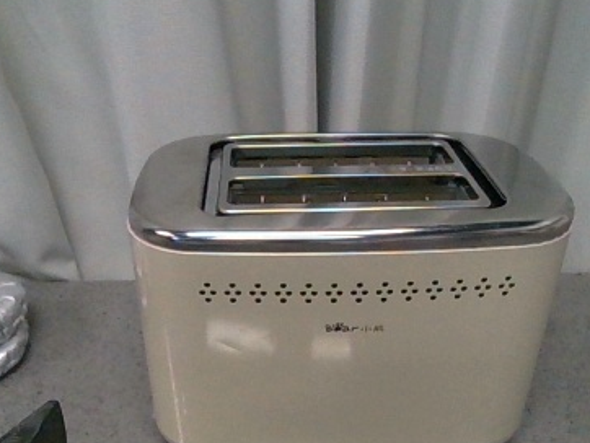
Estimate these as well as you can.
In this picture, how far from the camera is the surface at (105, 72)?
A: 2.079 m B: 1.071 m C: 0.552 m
C
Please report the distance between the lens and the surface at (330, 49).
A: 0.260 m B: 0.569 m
B
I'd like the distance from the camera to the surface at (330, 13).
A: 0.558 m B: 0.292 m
A
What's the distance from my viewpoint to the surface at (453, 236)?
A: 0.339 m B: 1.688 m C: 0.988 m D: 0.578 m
A
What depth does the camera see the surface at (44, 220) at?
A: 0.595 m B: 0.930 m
A
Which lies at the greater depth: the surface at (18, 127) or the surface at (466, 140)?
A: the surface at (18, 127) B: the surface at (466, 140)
A
